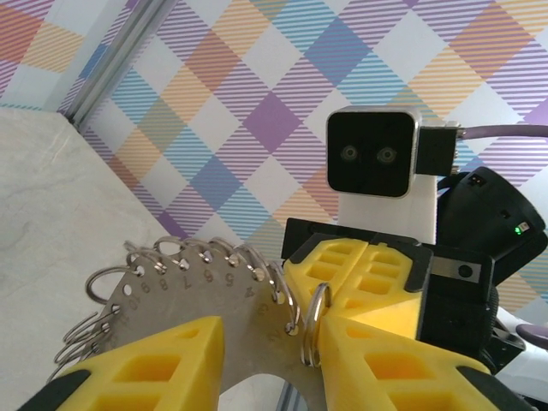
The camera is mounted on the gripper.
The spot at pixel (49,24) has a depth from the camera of 56.0 cm.
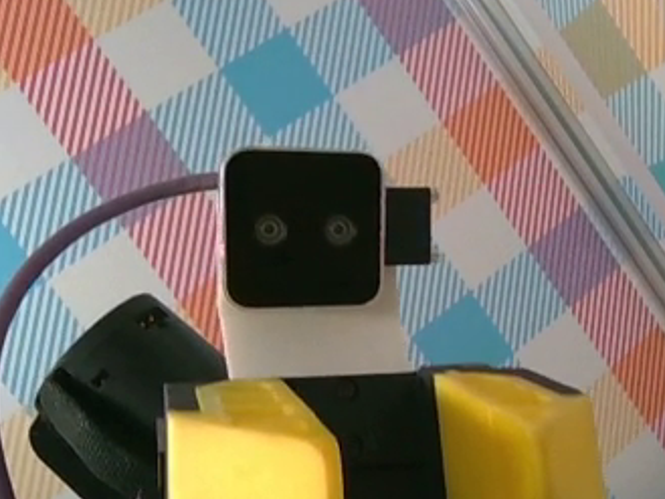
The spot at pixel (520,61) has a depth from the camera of 90.4 cm.
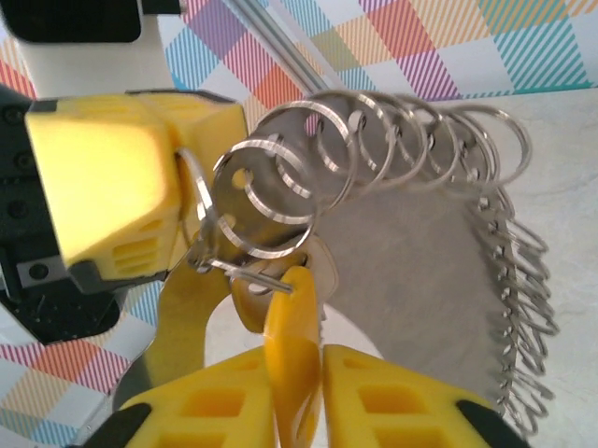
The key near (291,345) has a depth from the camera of 7.3 cm.
